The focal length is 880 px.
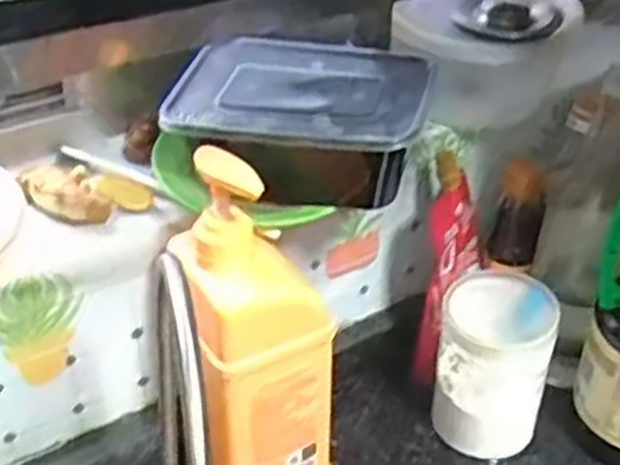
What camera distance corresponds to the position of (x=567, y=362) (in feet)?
2.514

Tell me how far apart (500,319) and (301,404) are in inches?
7.16

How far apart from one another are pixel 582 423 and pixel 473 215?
184 mm

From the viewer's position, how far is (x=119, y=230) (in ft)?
1.910

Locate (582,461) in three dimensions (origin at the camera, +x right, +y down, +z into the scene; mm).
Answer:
(212, 178, 688)

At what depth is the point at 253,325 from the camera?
536 millimetres

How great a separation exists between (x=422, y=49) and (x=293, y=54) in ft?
0.353

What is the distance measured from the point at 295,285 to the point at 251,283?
0.036 meters

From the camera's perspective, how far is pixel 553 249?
0.731 metres

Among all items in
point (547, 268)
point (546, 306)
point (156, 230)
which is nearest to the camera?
point (156, 230)

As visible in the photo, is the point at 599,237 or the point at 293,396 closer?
the point at 293,396

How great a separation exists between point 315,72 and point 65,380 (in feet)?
0.885

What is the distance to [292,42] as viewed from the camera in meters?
0.621

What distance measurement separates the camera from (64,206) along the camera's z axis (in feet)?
1.850

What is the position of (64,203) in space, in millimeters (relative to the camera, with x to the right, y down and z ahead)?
(-157, -19, 563)

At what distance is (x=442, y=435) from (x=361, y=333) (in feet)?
0.356

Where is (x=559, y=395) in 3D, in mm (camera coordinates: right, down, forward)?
(211, 137, 747)

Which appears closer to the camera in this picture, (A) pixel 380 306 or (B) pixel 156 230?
(B) pixel 156 230

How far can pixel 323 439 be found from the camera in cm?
61.9

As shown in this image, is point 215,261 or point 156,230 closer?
point 215,261

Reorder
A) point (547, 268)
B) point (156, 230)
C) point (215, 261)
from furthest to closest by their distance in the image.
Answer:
point (547, 268), point (156, 230), point (215, 261)

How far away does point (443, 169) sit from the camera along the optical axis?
26.71 inches

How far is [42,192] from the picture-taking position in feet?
1.880
